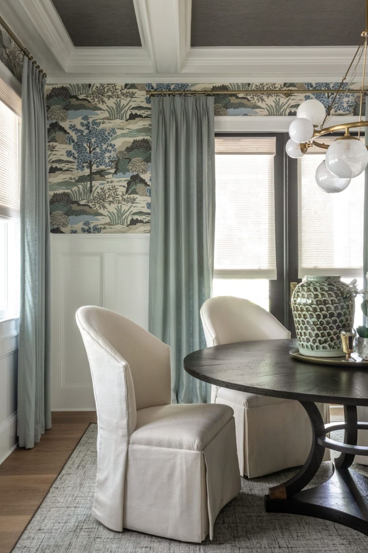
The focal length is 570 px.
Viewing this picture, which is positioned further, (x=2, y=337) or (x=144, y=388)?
(x=2, y=337)

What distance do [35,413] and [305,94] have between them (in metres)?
3.10

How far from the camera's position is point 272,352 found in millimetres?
2747

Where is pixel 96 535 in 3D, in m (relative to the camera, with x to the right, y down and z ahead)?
(-0.36, 1.06, 2.40)

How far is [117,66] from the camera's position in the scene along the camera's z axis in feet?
14.1

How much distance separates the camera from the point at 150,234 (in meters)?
4.38

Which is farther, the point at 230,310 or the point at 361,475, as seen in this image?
the point at 230,310

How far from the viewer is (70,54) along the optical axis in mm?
4202

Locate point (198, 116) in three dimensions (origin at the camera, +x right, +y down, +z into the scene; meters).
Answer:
(0.11, -1.25, 4.37)

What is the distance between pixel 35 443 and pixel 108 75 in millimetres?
2743

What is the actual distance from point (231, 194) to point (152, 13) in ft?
5.29

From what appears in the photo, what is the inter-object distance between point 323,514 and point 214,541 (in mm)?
511

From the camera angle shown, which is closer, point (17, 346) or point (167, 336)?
point (17, 346)

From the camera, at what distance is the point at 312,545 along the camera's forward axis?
2.28m

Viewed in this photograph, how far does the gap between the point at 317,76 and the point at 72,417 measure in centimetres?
321

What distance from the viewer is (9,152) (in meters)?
3.62

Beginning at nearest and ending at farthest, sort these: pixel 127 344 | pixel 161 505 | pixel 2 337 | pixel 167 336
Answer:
pixel 161 505 < pixel 127 344 < pixel 2 337 < pixel 167 336

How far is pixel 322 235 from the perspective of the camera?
14.8 ft

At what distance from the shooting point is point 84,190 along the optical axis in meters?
4.45

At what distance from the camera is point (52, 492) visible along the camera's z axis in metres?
2.88

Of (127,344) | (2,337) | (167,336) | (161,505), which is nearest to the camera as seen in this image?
(161,505)

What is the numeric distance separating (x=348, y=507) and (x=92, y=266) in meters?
2.67

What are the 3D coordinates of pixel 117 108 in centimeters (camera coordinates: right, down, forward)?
(-52, -134, 446)
